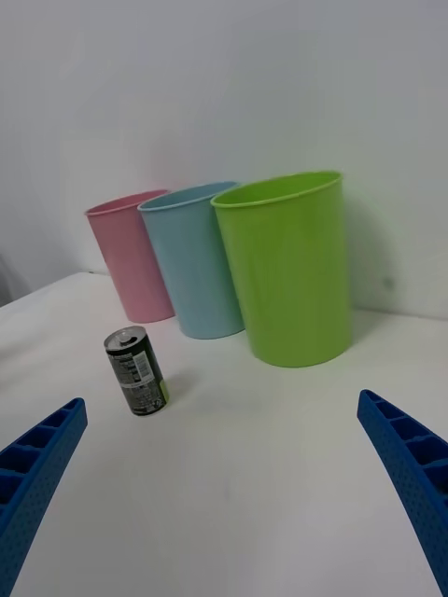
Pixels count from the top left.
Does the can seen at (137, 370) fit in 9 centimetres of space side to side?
yep

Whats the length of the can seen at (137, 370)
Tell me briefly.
around 11.2 centimetres

